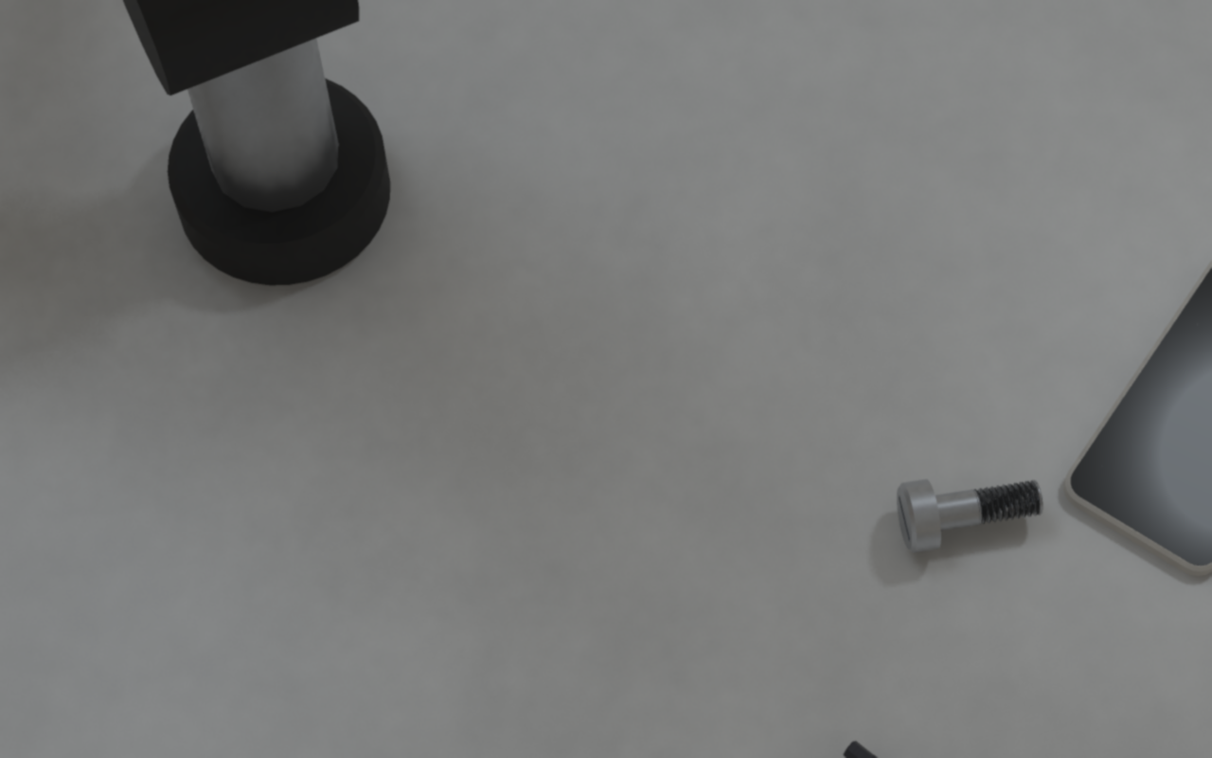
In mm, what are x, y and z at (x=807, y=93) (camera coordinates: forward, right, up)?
(1119, 96, 137)

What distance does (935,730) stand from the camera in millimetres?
975

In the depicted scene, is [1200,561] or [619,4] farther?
[619,4]

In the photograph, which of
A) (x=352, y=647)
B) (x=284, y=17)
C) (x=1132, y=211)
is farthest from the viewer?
(x=1132, y=211)

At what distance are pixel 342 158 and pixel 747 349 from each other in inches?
8.01

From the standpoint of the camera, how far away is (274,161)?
1.017m

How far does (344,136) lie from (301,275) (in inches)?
2.61

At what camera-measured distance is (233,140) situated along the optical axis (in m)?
1.002

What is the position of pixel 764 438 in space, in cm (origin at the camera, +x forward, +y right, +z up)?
(103.6, 7.0, -2.6)

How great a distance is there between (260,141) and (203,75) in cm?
7.5

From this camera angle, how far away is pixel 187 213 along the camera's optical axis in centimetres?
105.4

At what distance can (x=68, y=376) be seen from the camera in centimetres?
105.4

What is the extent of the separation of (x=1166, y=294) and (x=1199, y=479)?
97 millimetres

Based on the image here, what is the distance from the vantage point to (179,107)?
111.9cm

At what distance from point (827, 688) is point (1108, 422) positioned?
0.576 ft

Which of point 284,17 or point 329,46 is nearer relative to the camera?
point 284,17

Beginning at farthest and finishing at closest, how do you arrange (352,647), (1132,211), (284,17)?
(1132,211)
(352,647)
(284,17)

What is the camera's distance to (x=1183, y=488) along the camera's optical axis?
1014 mm

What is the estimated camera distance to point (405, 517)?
3.349ft

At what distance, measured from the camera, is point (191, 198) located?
1055 mm

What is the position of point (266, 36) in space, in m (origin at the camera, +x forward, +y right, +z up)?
(0.924, -0.134, 0.135)

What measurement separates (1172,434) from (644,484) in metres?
0.233

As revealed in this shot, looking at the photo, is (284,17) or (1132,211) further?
(1132,211)
